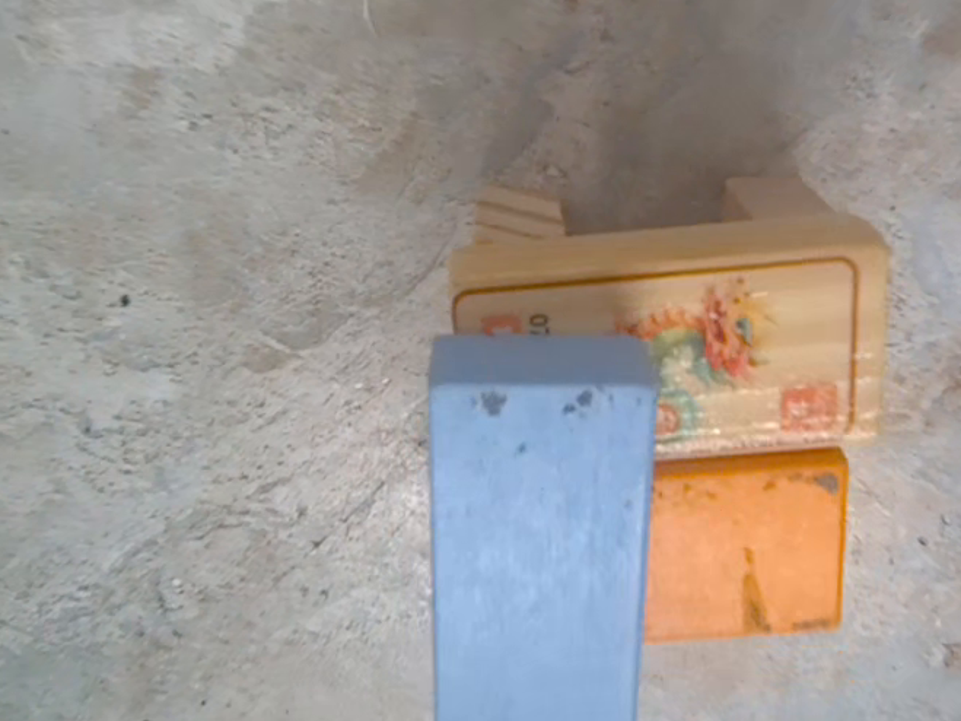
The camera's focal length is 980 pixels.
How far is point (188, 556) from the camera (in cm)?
19.7
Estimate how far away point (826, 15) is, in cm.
16.4
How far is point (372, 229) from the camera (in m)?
0.176
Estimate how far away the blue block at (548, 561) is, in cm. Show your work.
Actual size ~ 2.8 cm
Edges: (433, 561), (646, 561)
Apparent size = 646 - 433 = 213 px
Distance from the camera = focal length * actual size / apparent size = 980 * 2.8 / 213 = 12.9 cm
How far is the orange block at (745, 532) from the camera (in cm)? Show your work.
Actual size ~ 2.9 cm
Edges: (741, 455), (752, 635)
Apparent size = sqrt((752 - 741)**2 + (635 - 455)**2) = 180 px
Distance from the camera = focal length * actual size / apparent size = 980 * 2.9 / 180 = 15.8 cm
